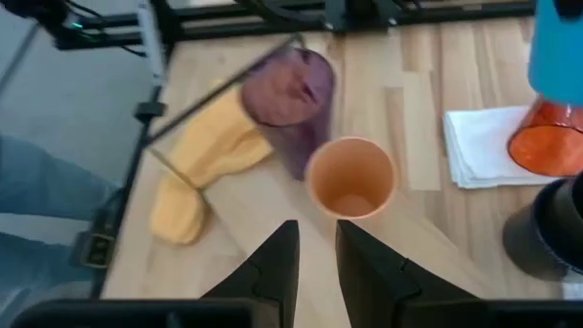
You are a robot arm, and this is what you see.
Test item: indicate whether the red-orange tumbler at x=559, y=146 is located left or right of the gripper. right
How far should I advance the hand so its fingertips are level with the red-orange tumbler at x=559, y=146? ~10.9 in
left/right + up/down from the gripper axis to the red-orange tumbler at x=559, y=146 right by 12.4 in and down by 1.7 in
